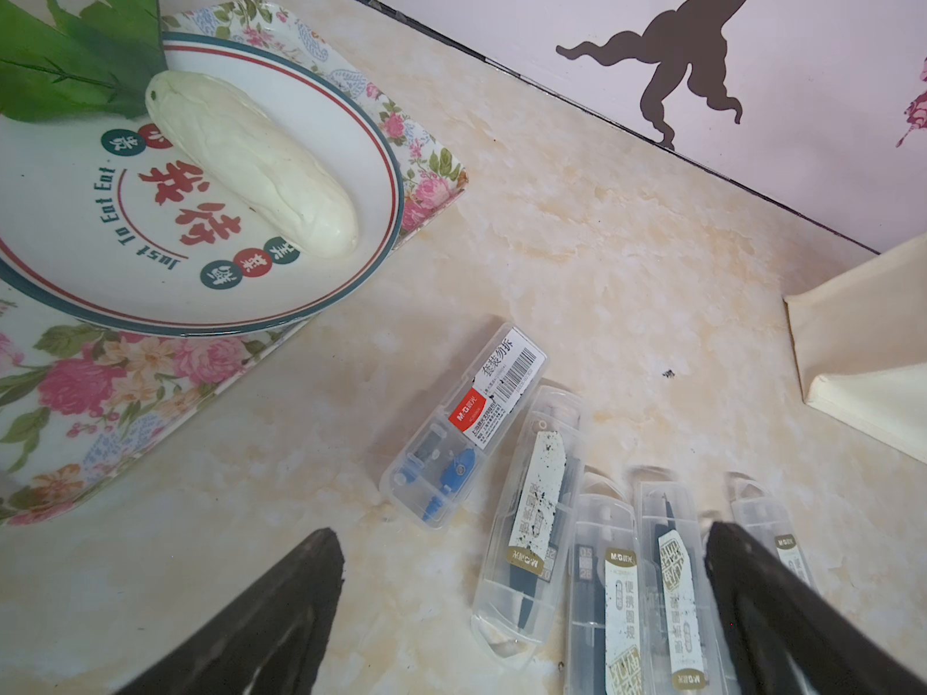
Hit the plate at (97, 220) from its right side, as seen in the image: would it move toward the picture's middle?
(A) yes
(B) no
B
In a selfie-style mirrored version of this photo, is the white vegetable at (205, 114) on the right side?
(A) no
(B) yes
B
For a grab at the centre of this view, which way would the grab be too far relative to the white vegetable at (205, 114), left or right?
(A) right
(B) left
A
